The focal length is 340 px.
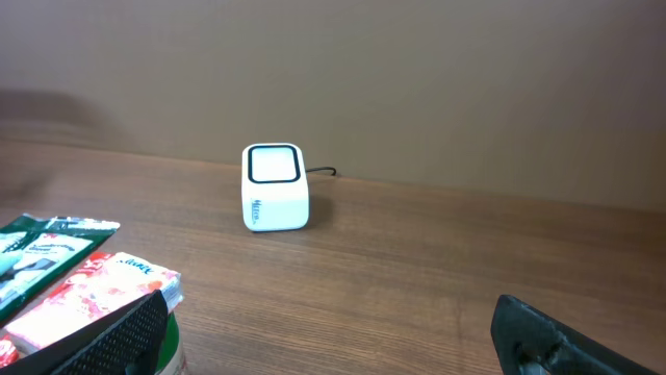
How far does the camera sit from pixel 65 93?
693 millimetres

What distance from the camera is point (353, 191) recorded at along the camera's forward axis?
590 mm

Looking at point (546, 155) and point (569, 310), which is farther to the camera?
point (546, 155)

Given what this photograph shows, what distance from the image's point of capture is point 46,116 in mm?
727

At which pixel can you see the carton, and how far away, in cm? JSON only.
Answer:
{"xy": [94, 297], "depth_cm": 19.6}

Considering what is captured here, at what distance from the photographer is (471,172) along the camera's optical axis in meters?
0.60

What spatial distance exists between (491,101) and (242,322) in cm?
48.9

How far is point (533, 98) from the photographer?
529 mm

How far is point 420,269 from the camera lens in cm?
40.5

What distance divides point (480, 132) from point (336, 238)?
31.2cm

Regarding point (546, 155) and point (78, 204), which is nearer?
point (78, 204)

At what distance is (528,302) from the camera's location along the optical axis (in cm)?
36.1

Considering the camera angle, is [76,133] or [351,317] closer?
[351,317]

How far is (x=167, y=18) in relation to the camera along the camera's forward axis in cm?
58.9

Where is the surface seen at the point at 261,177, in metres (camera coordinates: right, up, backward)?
(-0.093, 0.012, -0.465)

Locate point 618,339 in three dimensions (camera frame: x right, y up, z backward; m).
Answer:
(0.277, -0.146, -0.321)

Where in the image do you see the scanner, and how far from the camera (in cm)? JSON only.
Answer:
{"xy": [277, 188], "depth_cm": 45.4}

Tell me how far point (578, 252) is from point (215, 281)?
0.46 meters

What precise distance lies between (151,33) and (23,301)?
0.48 m
